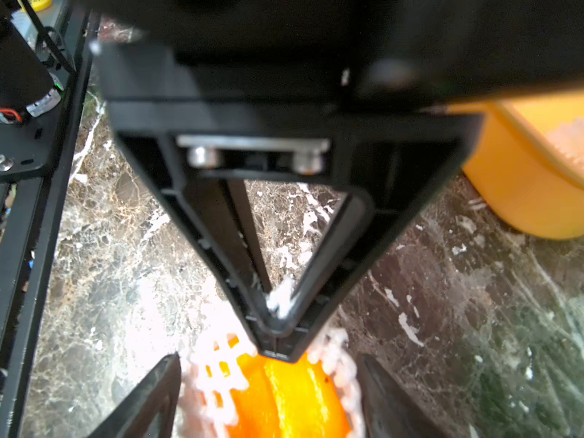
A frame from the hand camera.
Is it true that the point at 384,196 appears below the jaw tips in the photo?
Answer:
No.
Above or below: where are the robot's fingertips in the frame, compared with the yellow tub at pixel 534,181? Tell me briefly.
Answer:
The robot's fingertips appear below the yellow tub at pixel 534,181 in the frame.
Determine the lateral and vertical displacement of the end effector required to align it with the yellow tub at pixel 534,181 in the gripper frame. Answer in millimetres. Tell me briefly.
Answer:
Go 180 millimetres to the right and 39 millimetres up.
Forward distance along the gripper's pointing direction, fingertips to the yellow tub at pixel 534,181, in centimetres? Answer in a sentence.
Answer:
Along where the gripper points, the separation between its tips and the yellow tub at pixel 534,181 is 9.8 centimetres.
